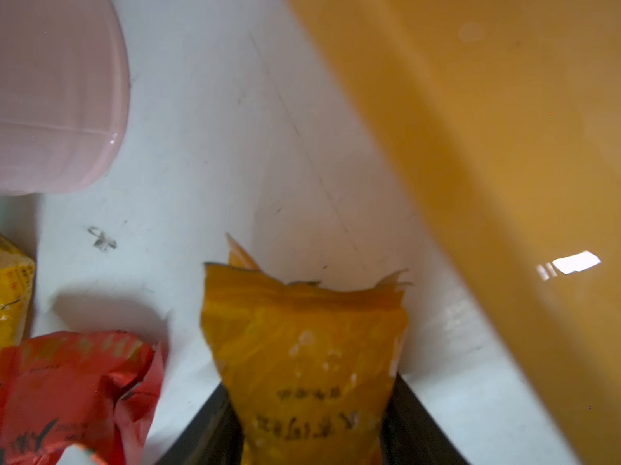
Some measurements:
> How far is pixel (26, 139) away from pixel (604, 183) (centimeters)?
~16.3 centimeters
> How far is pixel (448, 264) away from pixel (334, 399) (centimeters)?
~5.5 centimeters
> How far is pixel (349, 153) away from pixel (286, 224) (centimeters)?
~3.3 centimeters
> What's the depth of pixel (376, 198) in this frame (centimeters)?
Maybe 8.9 centimeters.
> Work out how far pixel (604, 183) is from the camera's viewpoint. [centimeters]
Looks like 6.9 centimeters.
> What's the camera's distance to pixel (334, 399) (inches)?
Looks like 2.6 inches.
